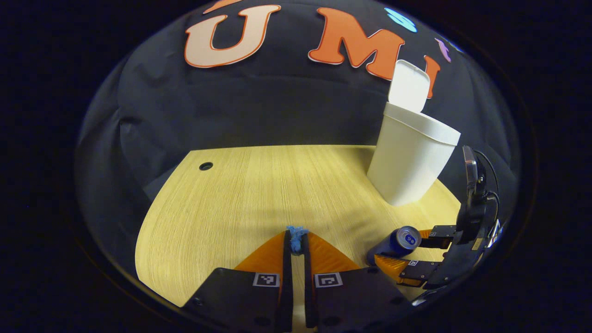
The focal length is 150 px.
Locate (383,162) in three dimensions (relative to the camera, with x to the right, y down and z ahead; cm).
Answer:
(24.8, -2.2, 36.4)

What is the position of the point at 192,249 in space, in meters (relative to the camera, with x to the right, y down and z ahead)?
(-0.225, 0.199, 0.216)

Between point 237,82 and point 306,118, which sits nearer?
point 237,82

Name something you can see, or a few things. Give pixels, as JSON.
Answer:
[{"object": "blue scrap", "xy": [296, 234]}]

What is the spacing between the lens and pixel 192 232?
0.821 feet

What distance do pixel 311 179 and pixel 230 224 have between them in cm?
26.6

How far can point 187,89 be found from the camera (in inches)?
12.11

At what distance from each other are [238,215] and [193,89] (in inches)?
17.82

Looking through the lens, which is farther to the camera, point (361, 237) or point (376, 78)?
point (376, 78)

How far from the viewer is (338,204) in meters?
0.357

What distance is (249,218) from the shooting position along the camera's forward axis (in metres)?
0.308

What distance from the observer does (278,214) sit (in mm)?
326

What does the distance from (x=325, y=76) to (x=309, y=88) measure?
71 millimetres

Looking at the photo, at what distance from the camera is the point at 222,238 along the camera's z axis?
25.6 cm

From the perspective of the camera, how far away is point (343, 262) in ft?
0.238

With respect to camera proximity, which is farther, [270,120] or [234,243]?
[270,120]

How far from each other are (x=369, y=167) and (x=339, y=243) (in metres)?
0.286

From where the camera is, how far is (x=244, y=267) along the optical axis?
0.065 m
